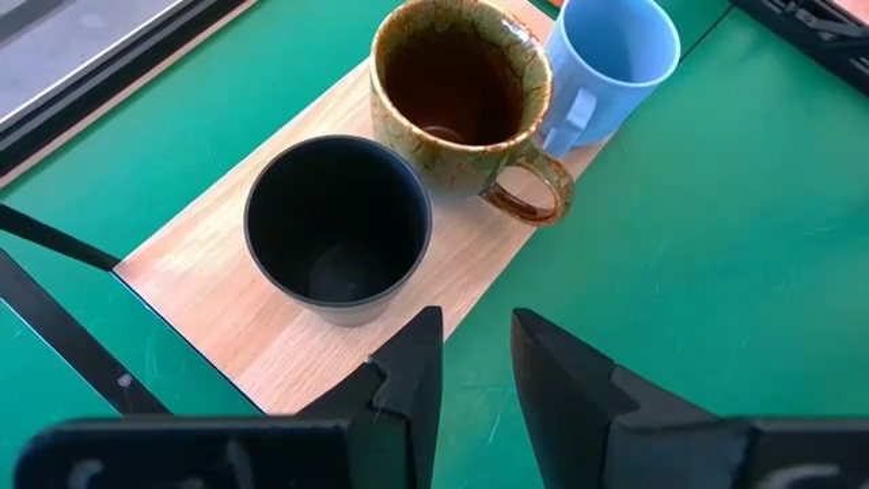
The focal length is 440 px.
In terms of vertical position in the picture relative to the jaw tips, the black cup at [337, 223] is further up.
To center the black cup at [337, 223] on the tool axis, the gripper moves 0.074 m to the left and 0.024 m down.
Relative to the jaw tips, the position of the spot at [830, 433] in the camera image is lower.
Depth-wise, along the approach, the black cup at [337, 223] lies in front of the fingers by 0.169 m.
